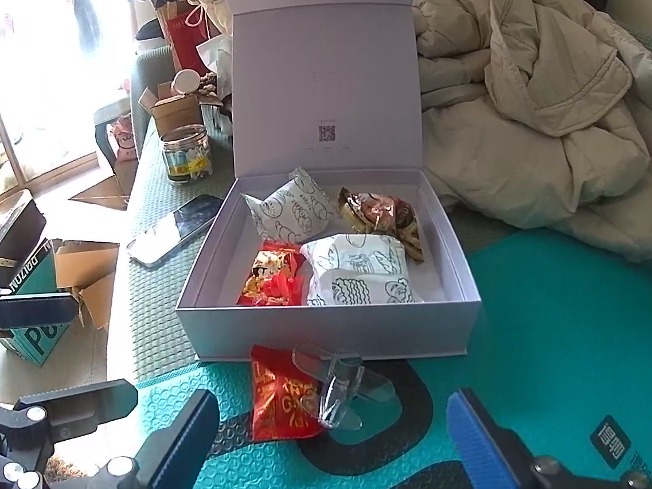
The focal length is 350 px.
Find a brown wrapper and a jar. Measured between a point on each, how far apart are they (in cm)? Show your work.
Brown wrapper: at (369, 212), depth ≈ 33.4 cm
Jar: at (187, 155), depth ≈ 47.1 cm
Difference in the image plane ≈ 28.7 cm
Depth difference = 47.1 - 33.4 = 13.7 cm
Straight-line distance = √(difference in the image plane² + depth difference²) = √(28.7² + 13.7²) = 31.8 cm
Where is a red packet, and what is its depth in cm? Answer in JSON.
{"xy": [279, 386], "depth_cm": 23.1}
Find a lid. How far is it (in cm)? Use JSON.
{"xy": [324, 49], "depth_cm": 34.4}
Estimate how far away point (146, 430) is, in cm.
23.0
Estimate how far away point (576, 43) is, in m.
0.300
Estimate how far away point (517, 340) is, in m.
0.282
